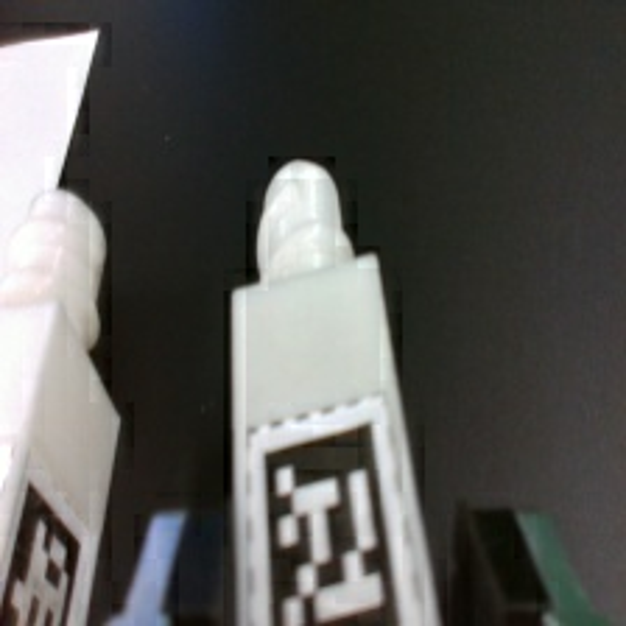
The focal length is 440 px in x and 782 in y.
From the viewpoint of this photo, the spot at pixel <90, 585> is 10.2 centimeters away.
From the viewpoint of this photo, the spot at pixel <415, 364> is 11.7 centimeters away.
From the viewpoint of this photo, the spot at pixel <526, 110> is 14.8 centimeters away.
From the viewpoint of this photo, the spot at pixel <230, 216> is 14.1 centimeters away.
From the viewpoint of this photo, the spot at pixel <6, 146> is 16.4 centimeters away.
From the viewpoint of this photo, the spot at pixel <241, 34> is 17.7 centimeters away.
